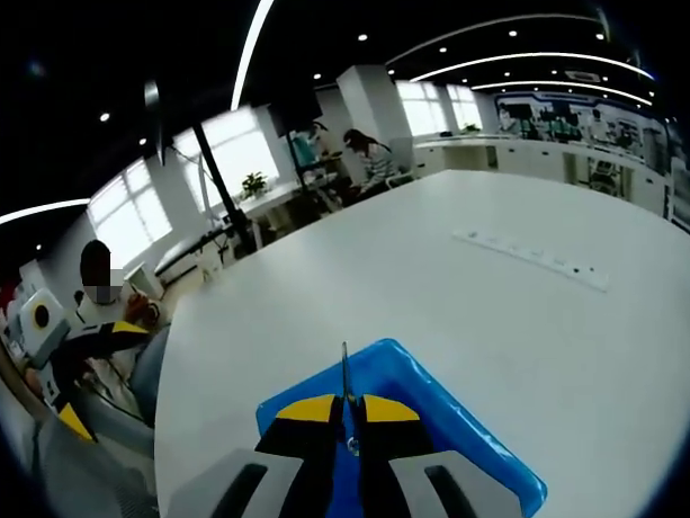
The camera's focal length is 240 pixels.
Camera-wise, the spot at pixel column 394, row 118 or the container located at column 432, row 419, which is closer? The container located at column 432, row 419 sits closer.
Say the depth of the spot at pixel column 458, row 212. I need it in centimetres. Maybe 50.3 centimetres.
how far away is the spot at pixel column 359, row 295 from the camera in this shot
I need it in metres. Its depth is about 0.334 metres.
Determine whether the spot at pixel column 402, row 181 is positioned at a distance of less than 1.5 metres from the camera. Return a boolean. false
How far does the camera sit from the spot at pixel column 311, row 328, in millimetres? About 301 millimetres.
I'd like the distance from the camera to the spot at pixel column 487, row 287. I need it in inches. About 10.3 inches.
